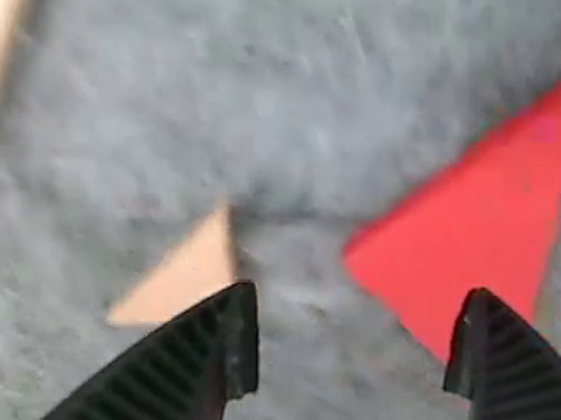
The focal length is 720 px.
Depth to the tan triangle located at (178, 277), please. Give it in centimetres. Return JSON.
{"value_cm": 18.3}
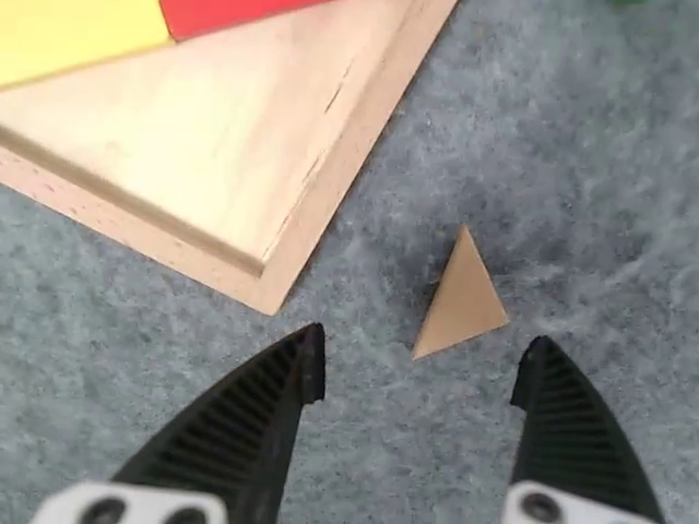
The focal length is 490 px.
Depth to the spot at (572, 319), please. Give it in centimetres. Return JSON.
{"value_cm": 17.7}
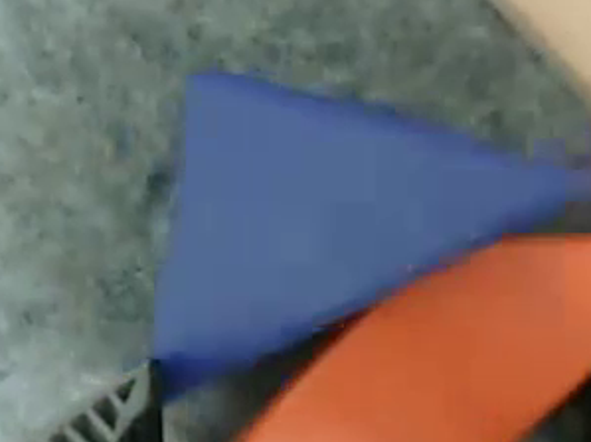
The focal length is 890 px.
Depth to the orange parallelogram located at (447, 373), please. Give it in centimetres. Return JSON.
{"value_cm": 11.2}
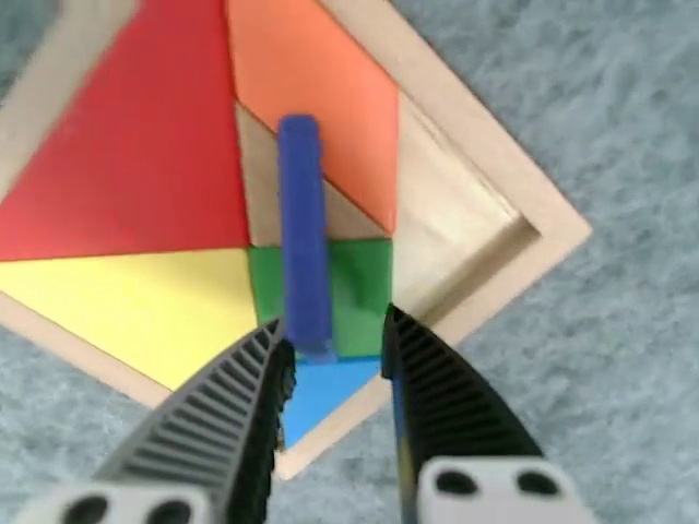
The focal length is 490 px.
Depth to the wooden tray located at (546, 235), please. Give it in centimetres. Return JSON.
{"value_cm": 12.5}
